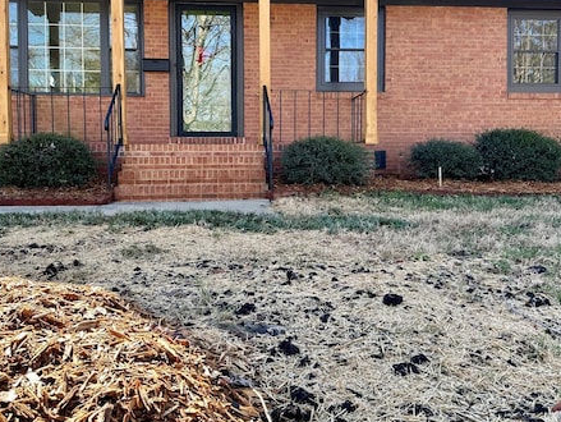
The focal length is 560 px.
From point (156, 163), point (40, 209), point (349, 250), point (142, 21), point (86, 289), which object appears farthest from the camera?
point (142, 21)

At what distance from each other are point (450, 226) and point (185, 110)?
5.96 meters

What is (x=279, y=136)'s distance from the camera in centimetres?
959

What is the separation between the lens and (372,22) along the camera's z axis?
8.05 m

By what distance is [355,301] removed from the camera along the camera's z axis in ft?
9.74

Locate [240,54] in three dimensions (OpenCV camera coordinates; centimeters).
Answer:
(-69, -274, 956)

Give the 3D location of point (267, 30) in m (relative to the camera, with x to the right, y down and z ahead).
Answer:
(-0.18, -2.61, 7.89)

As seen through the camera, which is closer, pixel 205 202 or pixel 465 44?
pixel 205 202

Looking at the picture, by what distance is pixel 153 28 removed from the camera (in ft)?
30.2

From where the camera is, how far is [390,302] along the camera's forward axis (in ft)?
9.60

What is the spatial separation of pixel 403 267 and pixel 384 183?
5.17 m

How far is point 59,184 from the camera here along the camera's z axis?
24.8 feet

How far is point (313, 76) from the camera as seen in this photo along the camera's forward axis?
9.67 m

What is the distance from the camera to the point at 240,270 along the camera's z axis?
11.6 feet

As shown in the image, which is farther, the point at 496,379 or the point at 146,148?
the point at 146,148

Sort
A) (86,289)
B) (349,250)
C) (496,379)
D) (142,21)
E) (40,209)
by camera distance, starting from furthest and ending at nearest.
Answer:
(142,21), (40,209), (349,250), (86,289), (496,379)

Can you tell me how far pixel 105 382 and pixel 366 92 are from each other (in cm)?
741

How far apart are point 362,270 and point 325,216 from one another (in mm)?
2220

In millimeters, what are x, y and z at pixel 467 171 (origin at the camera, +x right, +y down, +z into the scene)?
(3010, -635, 9015)

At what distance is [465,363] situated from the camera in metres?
2.28

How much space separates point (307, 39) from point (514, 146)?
388 cm

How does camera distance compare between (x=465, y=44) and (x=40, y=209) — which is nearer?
(x=40, y=209)

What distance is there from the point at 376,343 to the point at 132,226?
128 inches
